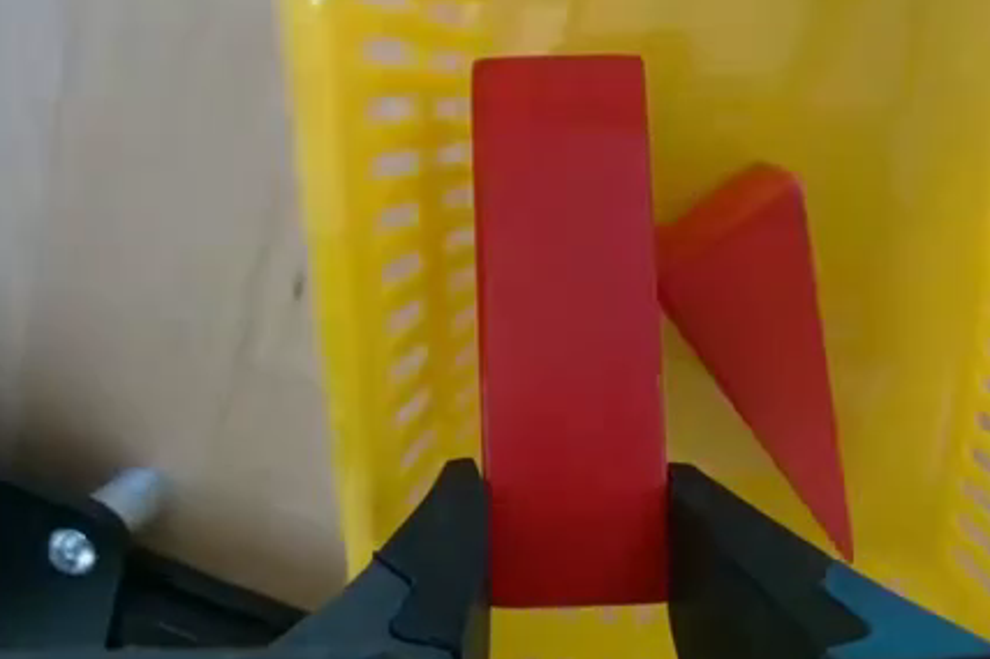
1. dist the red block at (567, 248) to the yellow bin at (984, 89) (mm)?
86 millimetres
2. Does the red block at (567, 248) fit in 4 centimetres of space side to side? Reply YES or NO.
YES
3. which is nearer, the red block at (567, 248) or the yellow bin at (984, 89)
The red block
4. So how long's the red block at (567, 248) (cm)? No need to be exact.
7 centimetres
